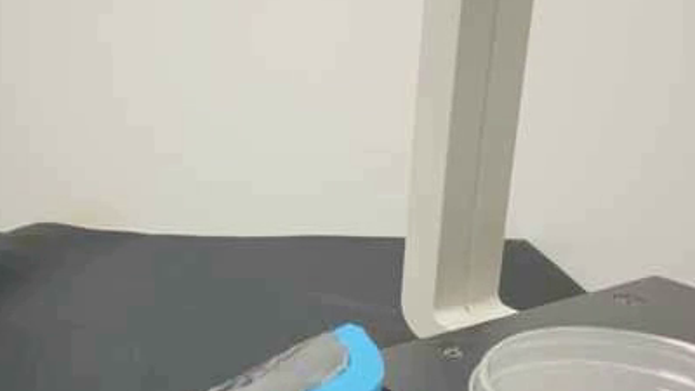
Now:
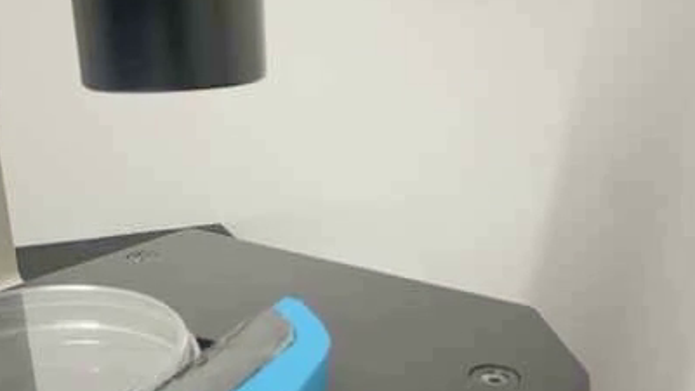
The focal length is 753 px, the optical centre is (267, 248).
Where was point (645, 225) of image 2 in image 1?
out of view
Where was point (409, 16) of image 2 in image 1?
out of view
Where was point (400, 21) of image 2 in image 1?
out of view
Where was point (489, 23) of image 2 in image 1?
out of view
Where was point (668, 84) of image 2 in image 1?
out of view
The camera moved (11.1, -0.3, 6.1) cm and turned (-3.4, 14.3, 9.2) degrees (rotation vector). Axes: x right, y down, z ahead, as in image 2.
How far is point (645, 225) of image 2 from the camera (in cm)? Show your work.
In image 1: out of view, so can't triangulate
Estimated depth ≈ 61.3 cm
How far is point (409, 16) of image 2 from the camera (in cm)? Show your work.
In image 1: out of view, so can't triangulate
Estimated depth ≈ 62.6 cm
